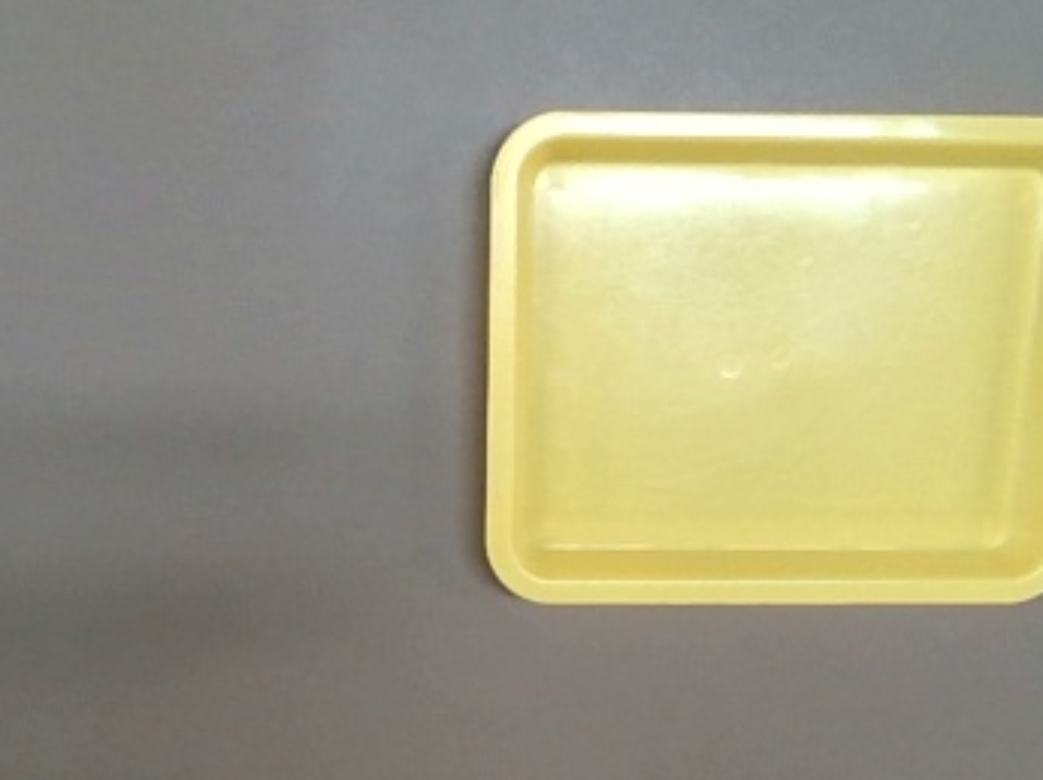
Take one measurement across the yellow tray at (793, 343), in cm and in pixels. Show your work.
Physical size ≈ 26.3 cm
Edges: (799, 601), (806, 117)
Size in the image = sqrt((806 - 799)^2 + (601 - 117)^2) = 484 px
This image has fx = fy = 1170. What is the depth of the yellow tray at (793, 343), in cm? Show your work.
Distance from the camera = focal length * physical size / size in the image = 1170 * 26.3 / 484 = 63.6 cm
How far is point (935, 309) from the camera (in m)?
0.652
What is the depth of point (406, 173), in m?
0.631
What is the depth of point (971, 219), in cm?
64.2
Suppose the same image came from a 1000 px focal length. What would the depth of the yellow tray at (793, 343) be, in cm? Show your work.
Distance from the camera = focal length * physical size / size in the image = 1000 * 26.3 / 484 = 54.3 cm
